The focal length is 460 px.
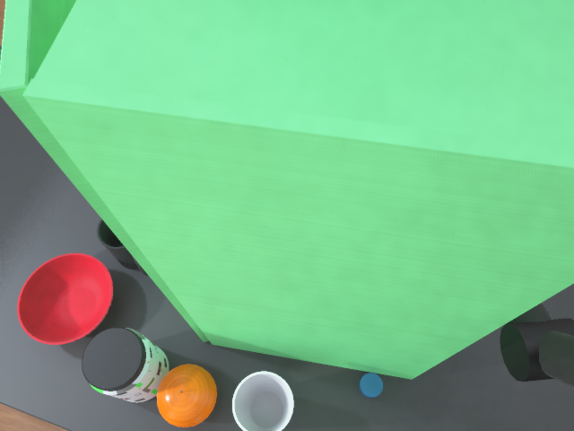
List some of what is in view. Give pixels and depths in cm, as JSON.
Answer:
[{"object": "cap", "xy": [370, 385], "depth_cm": 69.0}, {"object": "jar", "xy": [124, 365], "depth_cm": 59.2}, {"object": "bowl", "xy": [65, 299], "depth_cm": 76.5}, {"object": "cup", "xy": [263, 402], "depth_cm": 69.0}]

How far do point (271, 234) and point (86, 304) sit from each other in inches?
22.25

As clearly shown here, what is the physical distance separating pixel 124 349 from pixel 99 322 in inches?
4.87

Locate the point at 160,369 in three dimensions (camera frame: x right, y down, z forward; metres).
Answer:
(-0.181, 0.220, 0.662)

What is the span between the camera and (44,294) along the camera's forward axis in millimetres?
754

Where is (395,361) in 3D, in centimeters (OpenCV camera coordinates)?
(14.2, 19.2, 61.0)

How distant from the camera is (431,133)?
206 mm

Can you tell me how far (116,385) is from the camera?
22.88 inches

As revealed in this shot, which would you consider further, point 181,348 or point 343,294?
point 181,348

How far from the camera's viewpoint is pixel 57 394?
0.702m

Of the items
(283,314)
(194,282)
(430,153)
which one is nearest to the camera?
(430,153)

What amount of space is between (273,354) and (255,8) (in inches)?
22.55

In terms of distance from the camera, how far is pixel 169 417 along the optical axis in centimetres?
62.9

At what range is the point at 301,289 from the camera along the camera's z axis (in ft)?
1.337

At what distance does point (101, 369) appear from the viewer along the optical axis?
59.0 cm

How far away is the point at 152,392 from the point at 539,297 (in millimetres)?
546

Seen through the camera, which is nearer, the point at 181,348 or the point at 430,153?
the point at 430,153

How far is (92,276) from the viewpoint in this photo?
77.1cm
